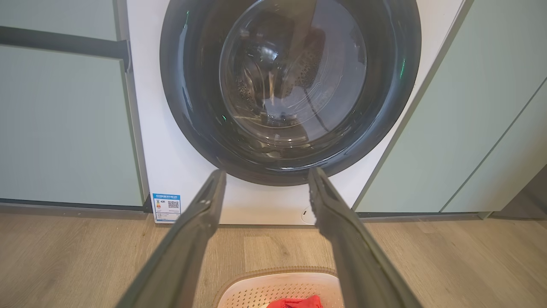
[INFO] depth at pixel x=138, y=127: 433 millimeters
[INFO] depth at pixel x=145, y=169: 495 millimeters
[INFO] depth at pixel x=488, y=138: 640 millimeters
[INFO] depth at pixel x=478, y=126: 599 millimeters
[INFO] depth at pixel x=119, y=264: 503 millimeters
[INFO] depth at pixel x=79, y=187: 495 millimeters
